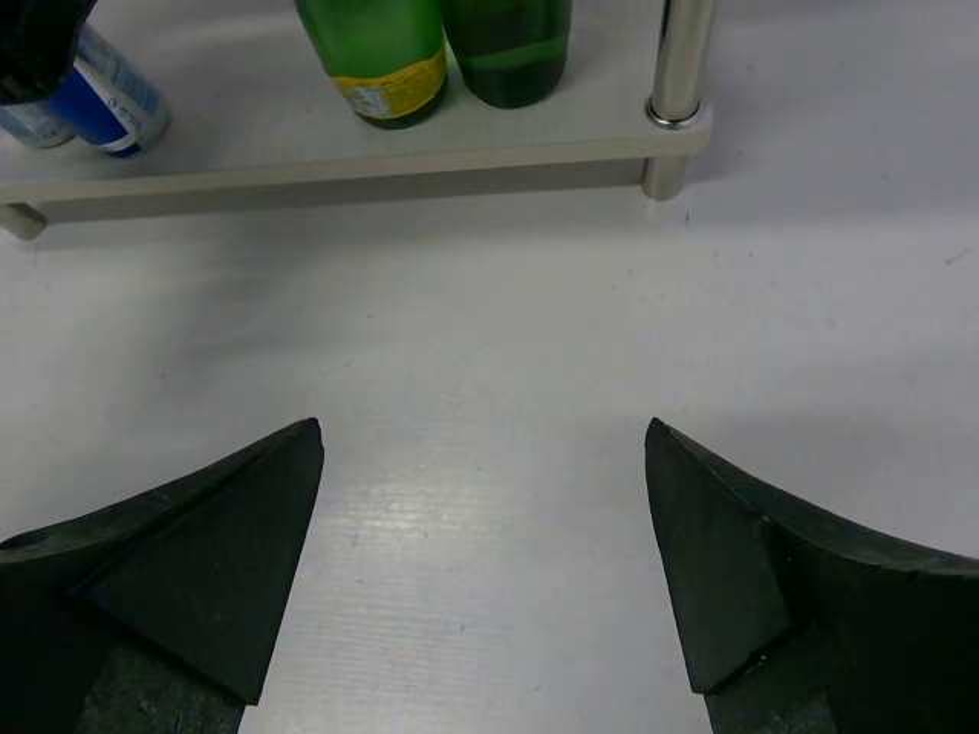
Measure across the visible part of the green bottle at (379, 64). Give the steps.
Real span ~ 6.3 cm
Edge pixels: (323, 64), (445, 64)
Apparent span = 445 - 323 = 122 px
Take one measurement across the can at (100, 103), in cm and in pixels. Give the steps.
Real span ~ 4.8 cm
Edge pixels: (75, 132), (133, 69)
Apparent span = sqrt((133 - 75)**2 + (132 - 69)**2) = 86 px
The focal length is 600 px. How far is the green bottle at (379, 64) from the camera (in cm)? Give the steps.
Distance = focal length * real span / apparent span = 600 * 6.3 / 122 = 31.0 cm
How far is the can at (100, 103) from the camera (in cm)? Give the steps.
Distance = focal length * real span / apparent span = 600 * 4.8 / 86 = 33.5 cm
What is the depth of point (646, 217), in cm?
37.3
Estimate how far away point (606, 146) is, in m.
0.324
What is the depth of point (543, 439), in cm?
32.8
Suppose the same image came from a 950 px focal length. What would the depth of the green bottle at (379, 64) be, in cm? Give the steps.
Distance = focal length * real span / apparent span = 950 * 6.3 / 122 = 49.1 cm
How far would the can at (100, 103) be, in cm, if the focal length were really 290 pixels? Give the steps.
Distance = focal length * real span / apparent span = 290 * 4.8 / 86 = 16.2 cm
